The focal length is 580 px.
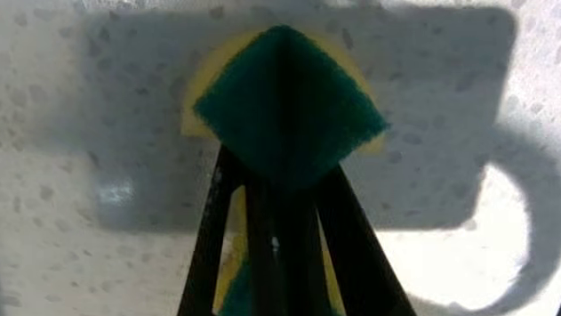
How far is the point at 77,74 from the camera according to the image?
0.434ft

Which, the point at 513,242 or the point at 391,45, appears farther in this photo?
the point at 513,242

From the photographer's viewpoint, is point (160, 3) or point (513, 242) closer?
point (160, 3)

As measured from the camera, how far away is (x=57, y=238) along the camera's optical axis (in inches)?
6.06

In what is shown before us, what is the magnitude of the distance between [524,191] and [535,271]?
0.096 ft

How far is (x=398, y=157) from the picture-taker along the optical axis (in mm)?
149

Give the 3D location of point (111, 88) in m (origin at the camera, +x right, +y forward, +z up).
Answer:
(-0.041, 0.135, 0.017)

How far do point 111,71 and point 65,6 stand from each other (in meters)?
0.018

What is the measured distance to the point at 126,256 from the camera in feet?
0.524

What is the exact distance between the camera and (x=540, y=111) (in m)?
0.145

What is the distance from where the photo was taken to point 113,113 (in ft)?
0.453

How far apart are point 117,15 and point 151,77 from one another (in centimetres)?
1.6

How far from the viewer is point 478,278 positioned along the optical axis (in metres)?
0.171

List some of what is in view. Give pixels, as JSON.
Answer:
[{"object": "green-and-yellow sponge", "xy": [288, 106]}]

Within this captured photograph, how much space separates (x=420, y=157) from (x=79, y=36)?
0.288ft

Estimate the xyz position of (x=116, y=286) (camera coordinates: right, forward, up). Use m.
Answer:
(-0.048, 0.164, -0.037)

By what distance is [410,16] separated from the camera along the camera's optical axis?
13.1 centimetres
